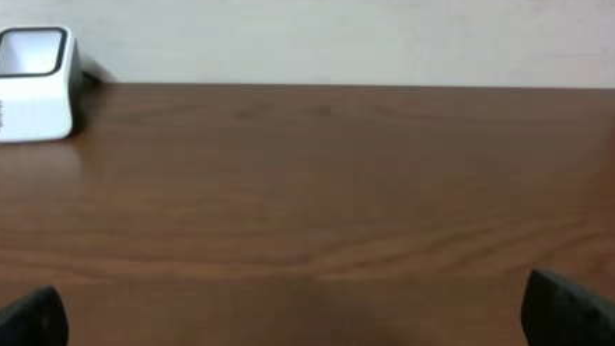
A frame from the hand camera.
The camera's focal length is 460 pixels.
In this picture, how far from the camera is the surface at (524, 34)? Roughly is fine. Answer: Looking through the camera, the surface at (524, 34) is about 24 inches away.
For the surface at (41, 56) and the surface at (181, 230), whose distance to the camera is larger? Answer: Out of the surface at (41, 56) and the surface at (181, 230), the one further from the camera is the surface at (41, 56).
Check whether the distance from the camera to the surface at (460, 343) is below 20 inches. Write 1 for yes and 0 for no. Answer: 1
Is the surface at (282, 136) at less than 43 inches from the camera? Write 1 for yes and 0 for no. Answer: 1
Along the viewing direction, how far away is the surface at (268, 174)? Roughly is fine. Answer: The z-distance from the camera to the surface at (268, 174) is 17 inches.
